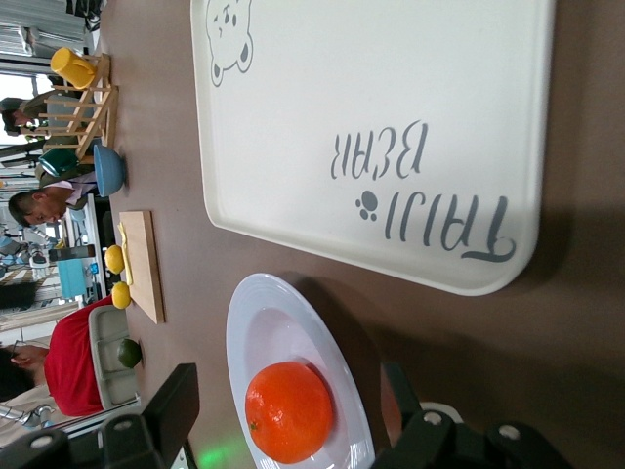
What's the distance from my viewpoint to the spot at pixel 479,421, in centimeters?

about 19.7 cm

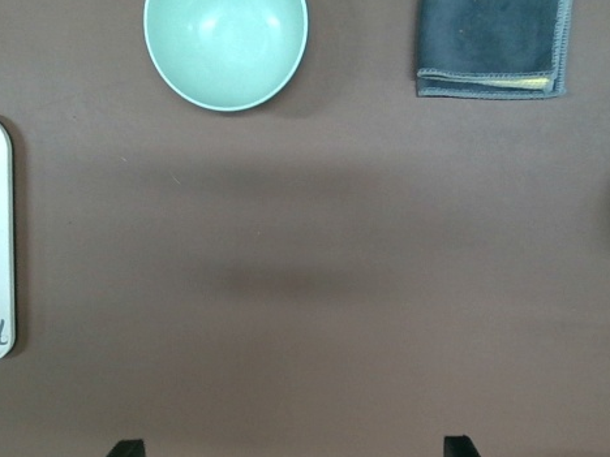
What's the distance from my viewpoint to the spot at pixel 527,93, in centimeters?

about 42.8 cm

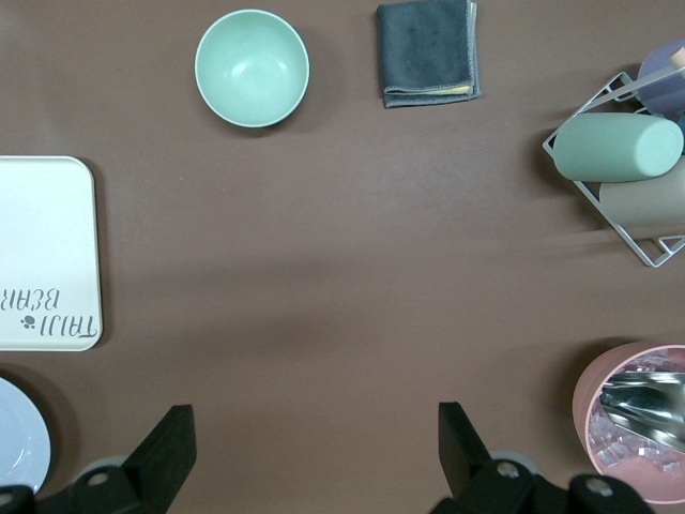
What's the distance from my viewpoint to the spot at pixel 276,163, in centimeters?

about 54.8 cm

